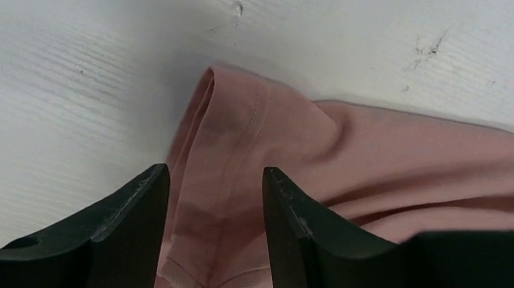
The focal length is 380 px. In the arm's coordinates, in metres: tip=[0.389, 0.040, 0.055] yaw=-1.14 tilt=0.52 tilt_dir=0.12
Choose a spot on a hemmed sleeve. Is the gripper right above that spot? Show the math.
Hemmed sleeve: at (243, 125)
Going straight down, the gripper lands at: (208, 146)
Gap right in the picture ≈ 0.016 m
Gap up in the picture ≈ 0.009 m
Picture right, in the arm's axes = (cos(yaw), sin(yaw)) = (cos(-1.14), sin(-1.14)) = (0.418, -0.909)
Picture up, in the arm's axes = (-sin(yaw), cos(yaw)) = (0.909, 0.418)
Move = gap right × picture right + gap up × picture up = 0.016 × (0.418, -0.909) + 0.009 × (0.909, 0.418) = (0.015, -0.011) m
Goal = tip + move = (0.389, 0.040) + (0.015, -0.011) = (0.404, 0.029) m
Length of the move = √(0.015² + (-0.011)²) = 0.019 m
Lined up (within 0.02 m)? 0.019 < 0.02, so yes
